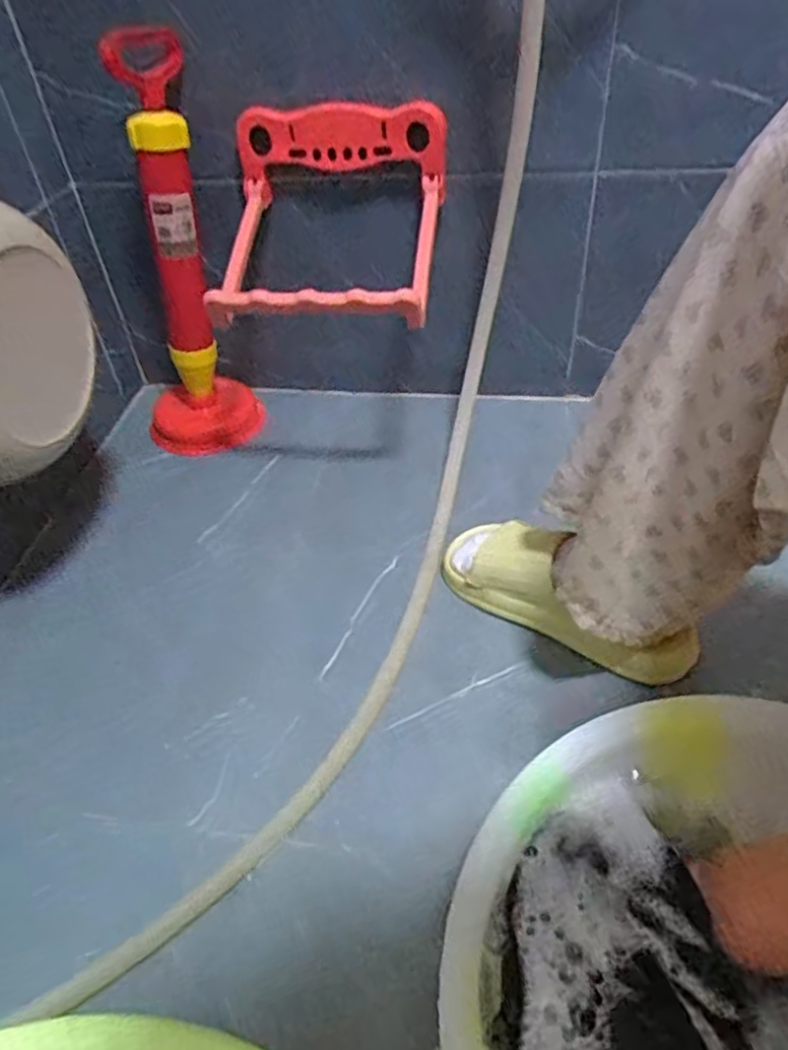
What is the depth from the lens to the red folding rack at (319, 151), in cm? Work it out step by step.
Opposite edges: (206, 294), (428, 292)
True size across the view ≈ 21.9 cm
Size in the image = sqrt((428 - 206)^2 + (294 - 292)^2) = 222 px
Focal length ≈ 680 px
Distance from the camera = focal length * true size / size in the image = 680 * 21.9 / 222 = 67.1 cm
